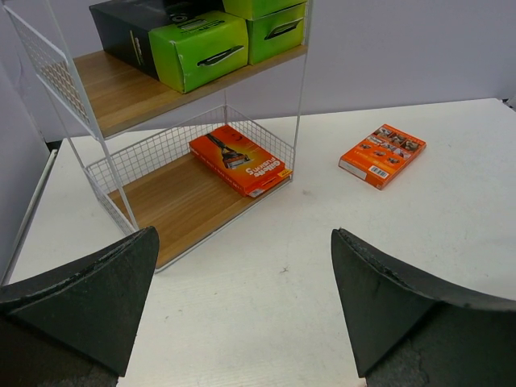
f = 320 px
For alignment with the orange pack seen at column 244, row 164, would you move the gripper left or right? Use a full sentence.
With respect to the fingers, the orange pack seen at column 244, row 164 is located on the left.
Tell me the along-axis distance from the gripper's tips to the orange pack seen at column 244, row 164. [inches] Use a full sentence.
Ignoring sideways offset, the orange pack seen at column 244, row 164 is ahead of the fingertips along the gripper's pointing direction by 13 inches.
